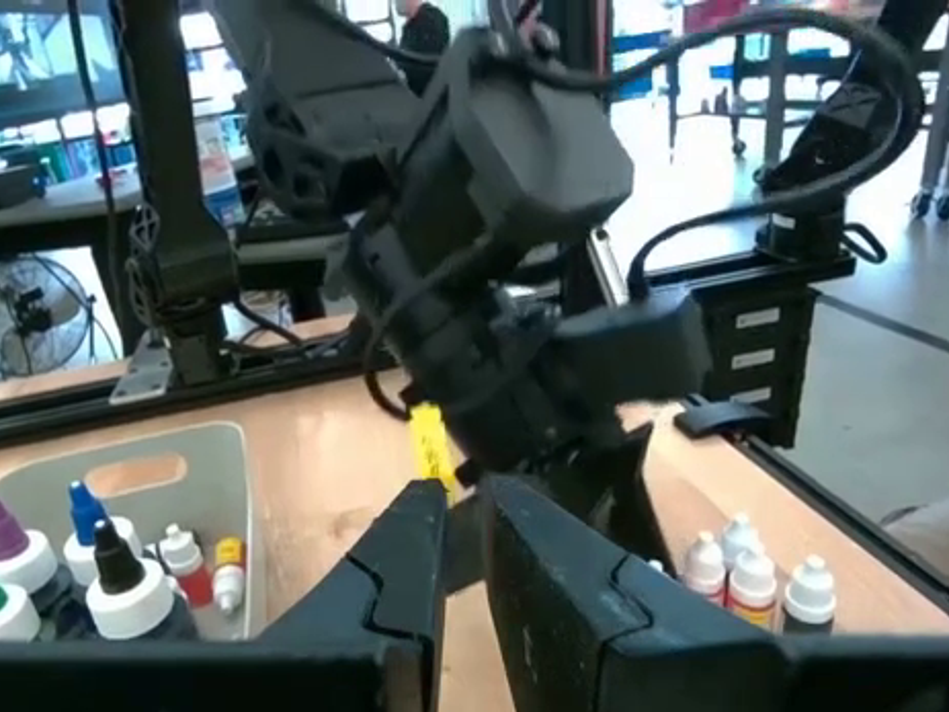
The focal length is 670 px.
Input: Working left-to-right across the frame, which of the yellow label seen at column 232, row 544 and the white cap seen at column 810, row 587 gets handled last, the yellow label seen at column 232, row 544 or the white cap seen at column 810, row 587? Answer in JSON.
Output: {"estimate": "the white cap"}
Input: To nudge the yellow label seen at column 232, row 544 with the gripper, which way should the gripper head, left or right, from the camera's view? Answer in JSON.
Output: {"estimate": "left"}
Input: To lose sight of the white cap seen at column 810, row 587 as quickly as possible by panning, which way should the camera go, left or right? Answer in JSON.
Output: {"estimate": "left"}
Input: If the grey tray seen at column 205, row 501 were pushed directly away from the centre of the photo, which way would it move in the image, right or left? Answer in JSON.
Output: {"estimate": "left"}
